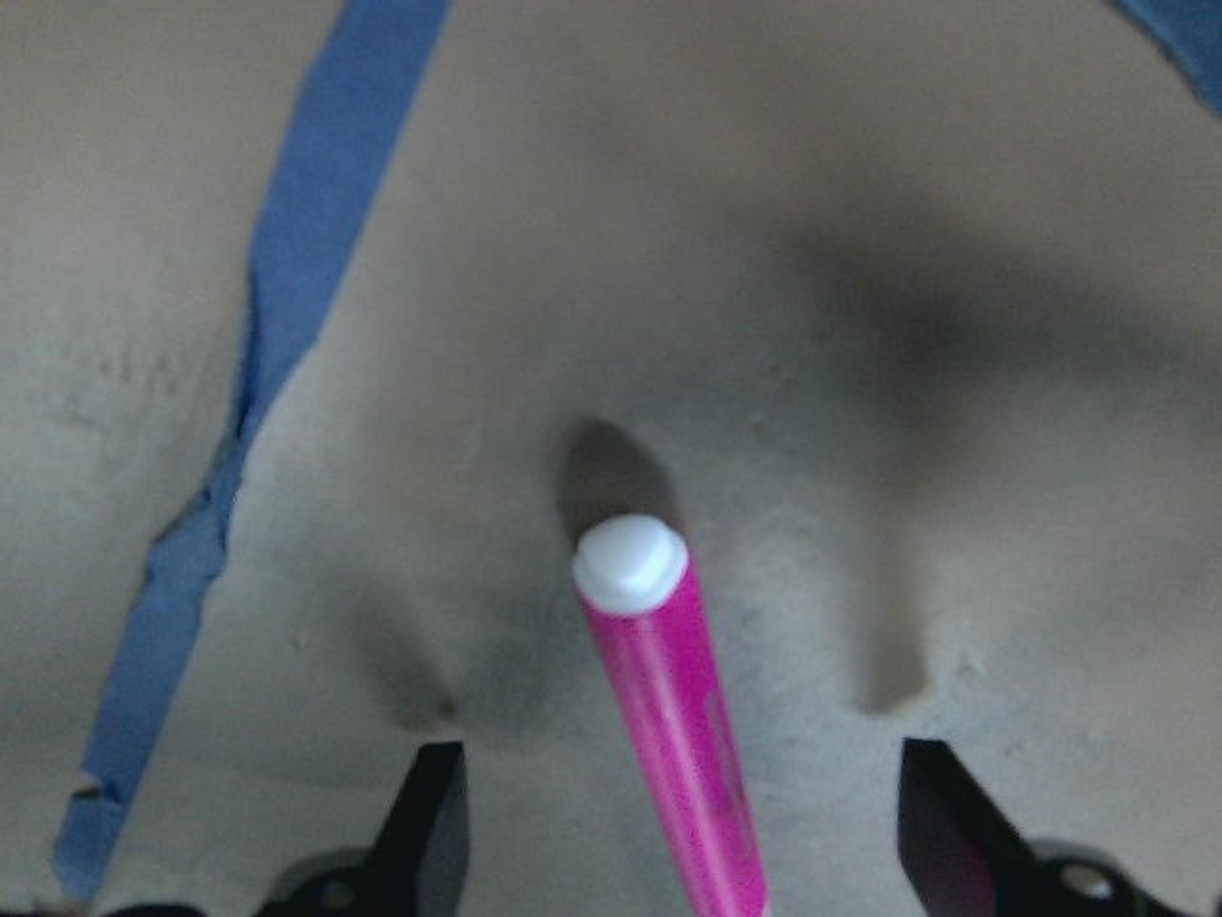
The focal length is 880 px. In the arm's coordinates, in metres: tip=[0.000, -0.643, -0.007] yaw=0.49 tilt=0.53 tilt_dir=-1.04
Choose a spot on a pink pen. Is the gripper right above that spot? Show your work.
Pink pen: pixel (674, 744)
Where the gripper would land: (681, 784)
Error right in the image ≈ -0.003 m
Error up in the image ≈ 0.032 m
Image right, in the arm's axes = (cos(yaw), sin(yaw)) = (cos(0.49), sin(0.49)) = (0.882, 0.471)
Image up, in the arm's axes = (-sin(yaw), cos(yaw)) = (-0.471, 0.882)
Move = error right × image right + error up × image up = -0.003 × (0.882, 0.471) + 0.032 × (-0.471, 0.882) = (-0.018, 0.027) m
Goal = tip + move = (0.000, -0.643) + (-0.018, 0.027) = (-0.018, -0.616) m
Distance to move = √((-0.018)² + 0.027²) = 0.032 m
Lined up (within 0.02 m)? 0.032 ≥ 0.02, so no
